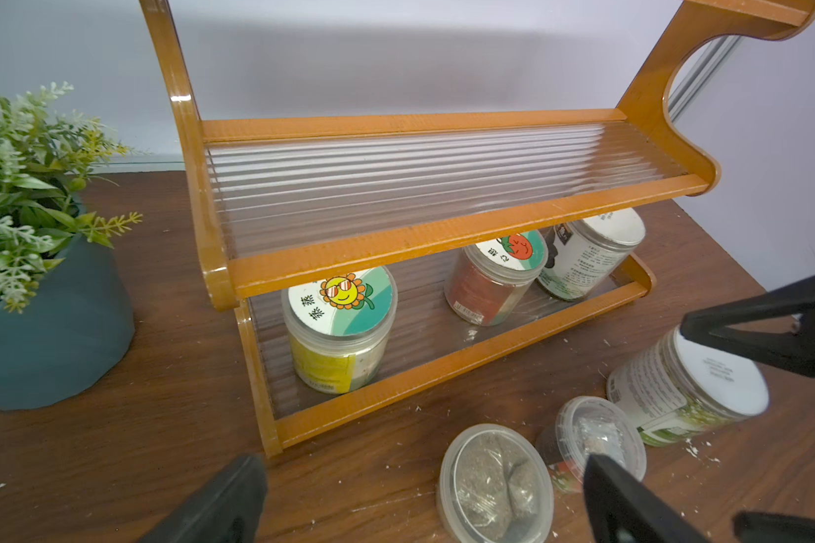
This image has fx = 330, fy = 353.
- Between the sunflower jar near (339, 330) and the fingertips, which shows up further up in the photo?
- The sunflower jar near (339, 330).
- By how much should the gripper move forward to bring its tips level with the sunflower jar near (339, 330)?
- About 126 millimetres.
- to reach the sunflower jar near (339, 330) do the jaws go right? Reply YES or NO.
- NO.
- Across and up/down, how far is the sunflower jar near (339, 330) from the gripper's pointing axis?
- Left 55 millimetres / down 50 millimetres.
